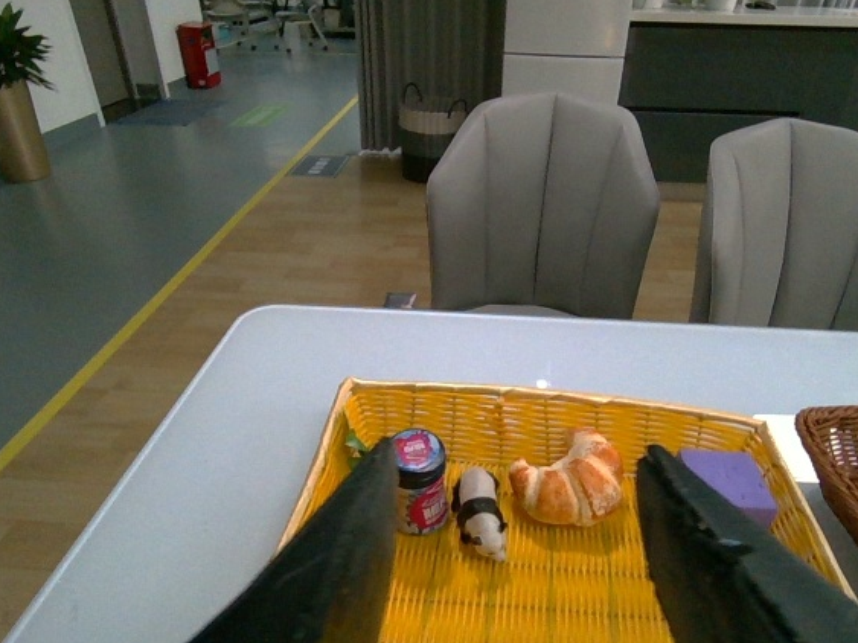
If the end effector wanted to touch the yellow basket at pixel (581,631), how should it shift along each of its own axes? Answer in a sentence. I'd say 78 millimeters to the right, 324 millimeters down and 186 millimeters forward.
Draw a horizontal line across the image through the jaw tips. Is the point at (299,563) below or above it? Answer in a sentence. In the image, the point at (299,563) is below the jaw tips.
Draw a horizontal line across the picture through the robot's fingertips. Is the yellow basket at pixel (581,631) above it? No.
